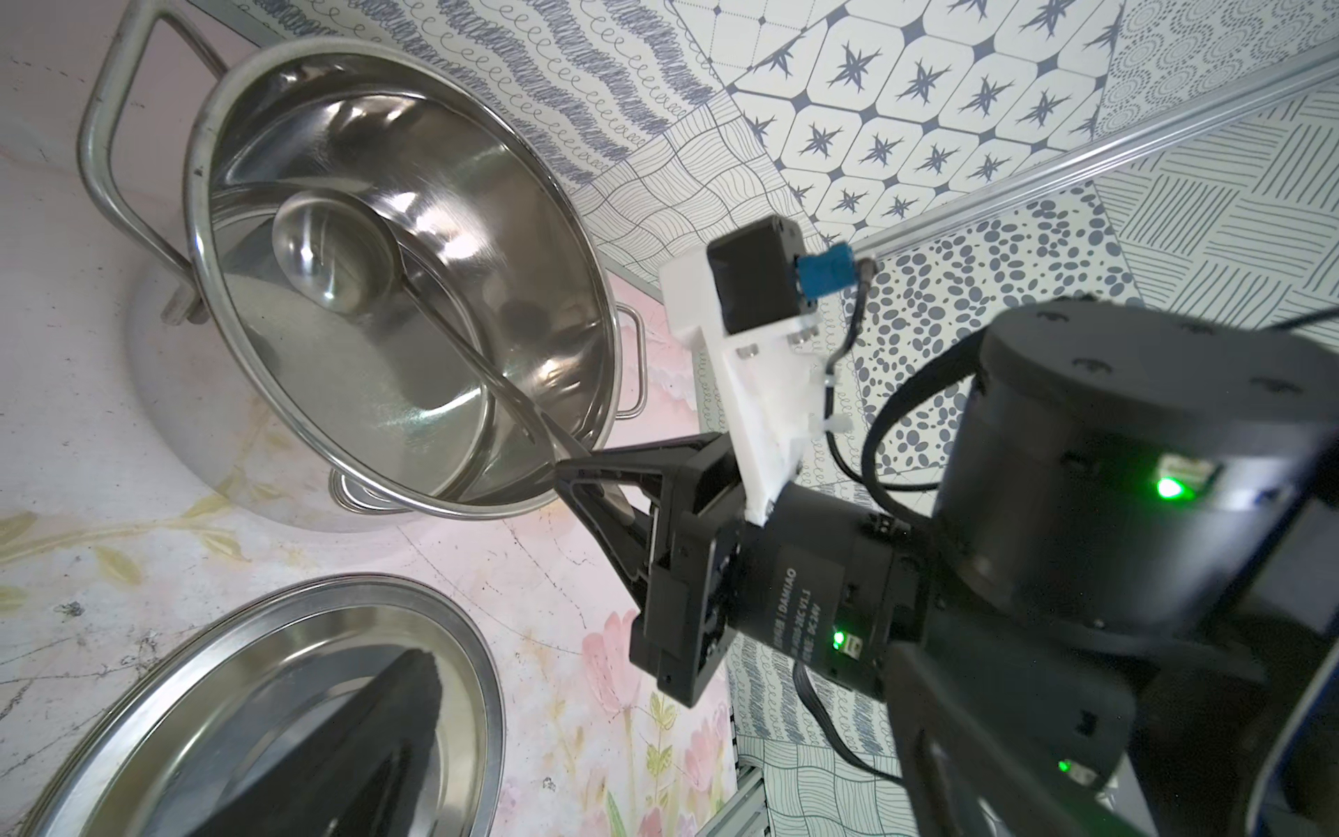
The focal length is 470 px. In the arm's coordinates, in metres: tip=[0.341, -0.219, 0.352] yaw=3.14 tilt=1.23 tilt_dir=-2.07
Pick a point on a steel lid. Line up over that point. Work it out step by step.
Steel lid: at (248, 687)
Spot straight below the gripper: (199, 685)
Offset right in the image ≈ 0.023 m
Offset up in the image ≈ 0.000 m
Image right, in the arm's axes = (cos(yaw), sin(yaw)) = (cos(3.14), sin(3.14)) = (-1.000, 0.002)
Image up, in the arm's axes = (-sin(yaw), cos(yaw)) = (-0.002, -1.000)
Move = offset right · image right + offset up · image up = 0.023 · (-1.000, 0.002) + 0.000 · (-0.002, -1.000) = (-0.023, 0.000) m
Goal = tip + move = (0.341, -0.219) + (-0.023, 0.000) = (0.318, -0.219) m
Distance to move = √((-0.023)² + 0.000²) = 0.023 m
Already lined up (within 0.02 m)? 0.023 ≥ 0.02, so no
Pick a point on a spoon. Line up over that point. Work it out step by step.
Spoon: at (337, 251)
Spot straight below the gripper: (199, 685)
Offset right in the image ≈ -0.039 m (measured parallel to the ground, though from here the point appears right of the landing spot)
Offset up in the image ≈ 0.219 m
Image right, in the arm's axes = (cos(yaw), sin(yaw)) = (cos(3.14), sin(3.14)) = (-1.000, 0.002)
Image up, in the arm's axes = (-sin(yaw), cos(yaw)) = (-0.002, -1.000)
Move = offset right · image right + offset up · image up = -0.039 · (-1.000, 0.002) + 0.219 · (-0.002, -1.000) = (0.039, -0.219) m
Goal = tip + move = (0.341, -0.219) + (0.039, -0.219) = (0.380, -0.438) m
Distance to move = √(0.039² + (-0.219)²) = 0.222 m
Already lined up (within 0.02 m)? 0.222 ≥ 0.02, so no
